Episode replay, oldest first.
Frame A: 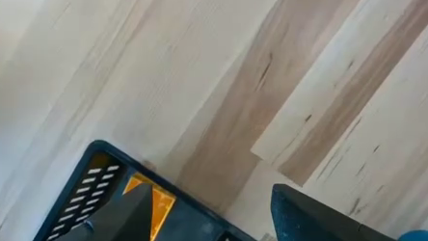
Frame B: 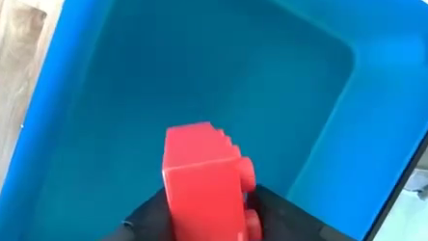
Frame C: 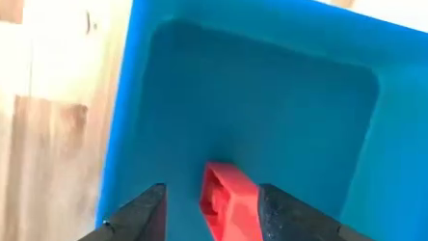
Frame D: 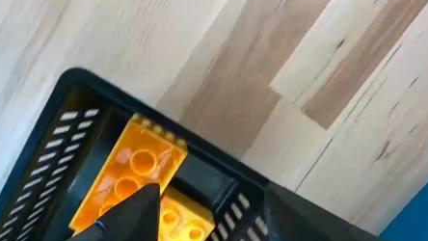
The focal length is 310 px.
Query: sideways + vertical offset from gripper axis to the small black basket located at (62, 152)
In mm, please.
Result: 71 left, 2 up
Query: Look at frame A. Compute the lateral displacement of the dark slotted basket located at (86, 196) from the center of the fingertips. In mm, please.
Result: 76 left
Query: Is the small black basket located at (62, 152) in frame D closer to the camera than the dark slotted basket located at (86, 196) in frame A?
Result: yes
